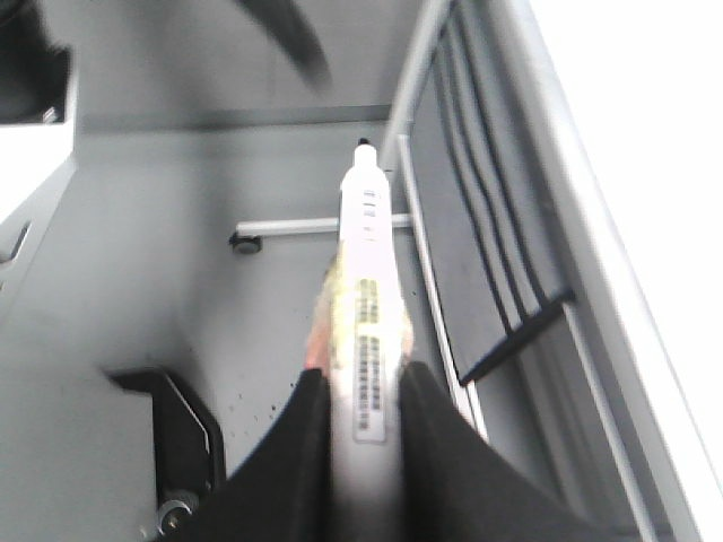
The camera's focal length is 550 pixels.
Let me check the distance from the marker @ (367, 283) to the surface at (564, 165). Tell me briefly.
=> Roughly 28.8 cm in a straight line.
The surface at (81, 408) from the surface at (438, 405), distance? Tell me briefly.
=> roughly 70.6 cm
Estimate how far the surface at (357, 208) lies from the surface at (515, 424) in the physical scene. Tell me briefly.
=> Estimated: 104.7 cm.
